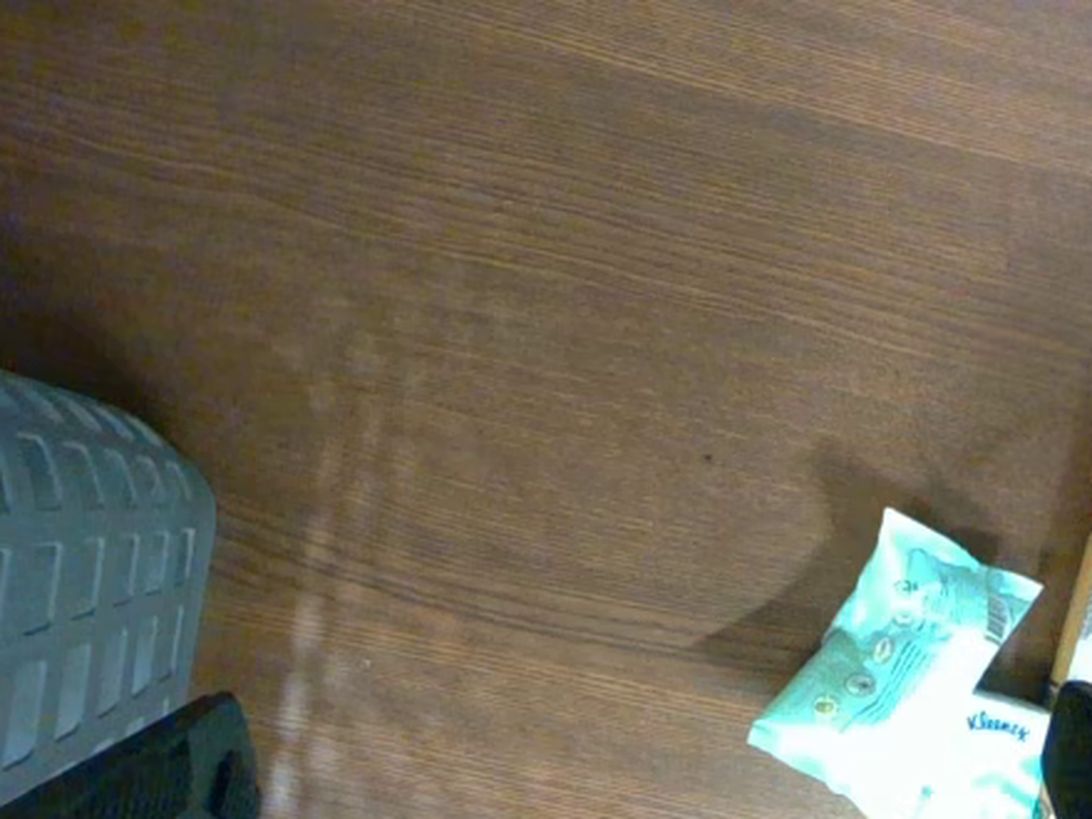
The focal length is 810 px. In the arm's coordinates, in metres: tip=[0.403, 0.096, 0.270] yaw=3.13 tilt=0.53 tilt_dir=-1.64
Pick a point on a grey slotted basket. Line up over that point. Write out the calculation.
Grey slotted basket: pixel (38, 512)
Spot straight below the gripper: (631, 565)
Gap right in the image ~ -0.168 m
Gap up in the image ~ 0.023 m
Image right, in the arm's axes = (cos(yaw), sin(yaw)) = (cos(3.13), sin(3.13)) = (-1.000, 0.012)
Image up, in the arm's axes = (-sin(yaw), cos(yaw)) = (-0.012, -1.000)
Move = gap right * image right + gap up * image up = -0.168 * (-1.000, 0.012) + 0.023 * (-0.012, -1.000) = (0.168, -0.025) m
New position = tip + move = (0.403, 0.096) + (0.168, -0.025) = (0.571, 0.071) m
Length of the move = sqrt(0.168**2 + (-0.025)**2) = 0.170 m
Lined up before the move (within 0.02 m)? 0.170 >= 0.02, so no
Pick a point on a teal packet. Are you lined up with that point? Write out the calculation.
Teal packet: pixel (864, 718)
Spot straight below the gripper: (631, 565)
Gap right in the image ~ 0.098 m
Gap up in the image ~ -0.061 m
Image right, in the arm's axes = (cos(yaw), sin(yaw)) = (cos(3.13), sin(3.13)) = (-1.000, 0.012)
Image up, in the arm's axes = (-sin(yaw), cos(yaw)) = (-0.012, -1.000)
Move = gap right * image right + gap up * image up = 0.098 * (-1.000, 0.012) + (-0.061) * (-0.012, -1.000) = (-0.097, 0.062) m
New position = tip + move = (0.403, 0.096) + (-0.097, 0.062) = (0.306, 0.158) m
Length of the move = sqrt((-0.097)**2 + 0.062**2) = 0.115 m
Lined up (within 0.02 m)? 0.115 >= 0.02, so no
